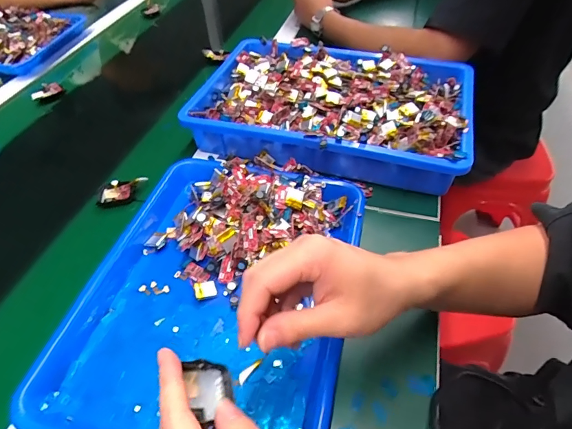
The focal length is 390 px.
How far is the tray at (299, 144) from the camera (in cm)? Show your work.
Edges: (179, 110), (472, 142)
True size ≈ 43.3 cm
Size in the image = √((472 - 179)² + (142 - 110)²) = 295 px
Distance from the camera = focal length × true size / size in the image = 390 × 43.3 / 295 = 57.2 cm
